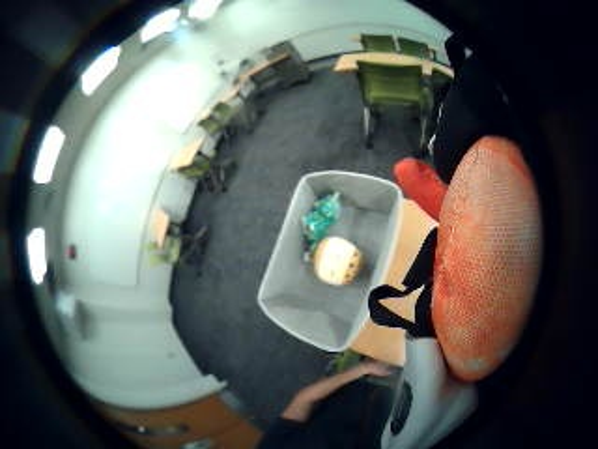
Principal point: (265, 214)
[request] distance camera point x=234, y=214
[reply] The camera is 1.81 metres from point x=234, y=214.
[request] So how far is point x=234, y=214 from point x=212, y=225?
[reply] roughly 0.45 metres
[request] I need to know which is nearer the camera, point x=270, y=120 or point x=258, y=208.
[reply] It looks like point x=258, y=208 is nearer.
